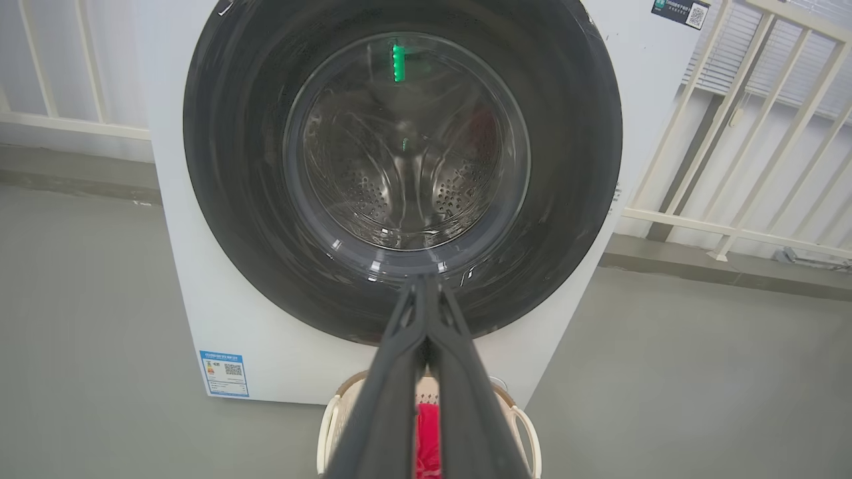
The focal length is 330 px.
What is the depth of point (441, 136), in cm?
39.5
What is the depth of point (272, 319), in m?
0.47
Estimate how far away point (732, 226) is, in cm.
131.3
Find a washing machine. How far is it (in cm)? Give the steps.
Position in the image: (397, 138)
Edges: (163, 202), (622, 202)
Apparent size = 622 - 163 = 459 px
True size ≈ 57.7 cm
Depth = focal length · true size / apparent size = 330 · 57.7 / 459 = 41.5 cm
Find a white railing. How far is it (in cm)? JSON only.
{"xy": [66, 125], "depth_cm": 96.4}
